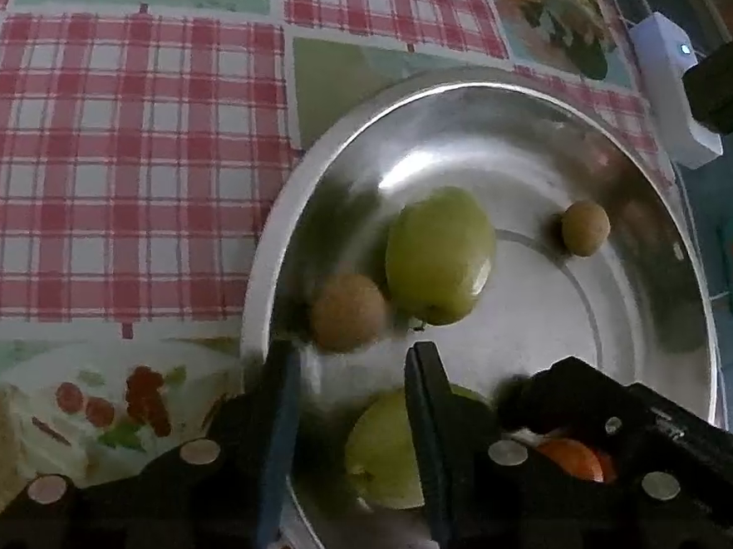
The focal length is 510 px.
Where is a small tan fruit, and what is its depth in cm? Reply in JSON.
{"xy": [349, 312], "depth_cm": 15.7}
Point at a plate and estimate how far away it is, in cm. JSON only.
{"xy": [627, 309], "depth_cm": 23.0}
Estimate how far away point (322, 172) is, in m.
0.157
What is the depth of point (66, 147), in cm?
16.0
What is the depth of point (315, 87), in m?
0.206
